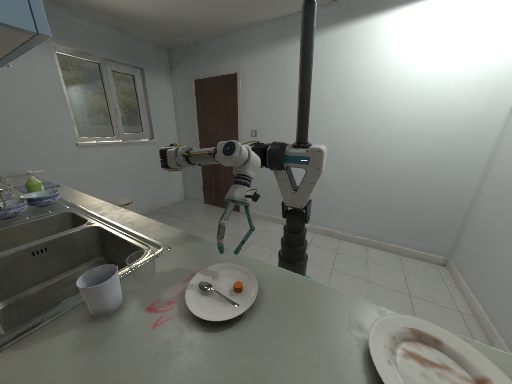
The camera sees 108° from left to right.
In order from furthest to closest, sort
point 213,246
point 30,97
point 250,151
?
point 30,97
point 213,246
point 250,151

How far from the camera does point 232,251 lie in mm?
711

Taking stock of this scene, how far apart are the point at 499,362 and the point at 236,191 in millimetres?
681

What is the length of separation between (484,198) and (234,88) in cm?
277.4

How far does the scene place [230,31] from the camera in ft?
7.64

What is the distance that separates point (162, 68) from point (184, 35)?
2.239 feet

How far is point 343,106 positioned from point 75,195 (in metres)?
2.43

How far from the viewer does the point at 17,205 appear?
0.94m

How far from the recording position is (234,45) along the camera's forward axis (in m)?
2.35

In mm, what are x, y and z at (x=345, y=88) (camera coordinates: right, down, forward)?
(911, -1053, 1904)

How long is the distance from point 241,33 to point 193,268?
272.9cm

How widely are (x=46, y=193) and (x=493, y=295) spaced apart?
298.4 centimetres

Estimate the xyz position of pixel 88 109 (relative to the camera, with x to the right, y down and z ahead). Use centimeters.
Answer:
(-316.8, -156.0, 353.9)

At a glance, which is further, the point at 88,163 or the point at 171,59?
the point at 171,59

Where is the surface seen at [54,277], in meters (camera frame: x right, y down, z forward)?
(-0.866, 0.367, 0.804)

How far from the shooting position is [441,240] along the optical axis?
1.85m

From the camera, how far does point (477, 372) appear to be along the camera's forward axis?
1.140 ft

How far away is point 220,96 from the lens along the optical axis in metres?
2.65

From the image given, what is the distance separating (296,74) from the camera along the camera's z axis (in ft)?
6.86

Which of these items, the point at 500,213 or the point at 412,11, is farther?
the point at 412,11

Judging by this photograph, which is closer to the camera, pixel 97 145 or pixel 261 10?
pixel 261 10

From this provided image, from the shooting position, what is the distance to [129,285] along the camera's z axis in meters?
0.55

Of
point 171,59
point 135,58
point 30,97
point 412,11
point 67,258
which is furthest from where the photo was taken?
point 171,59
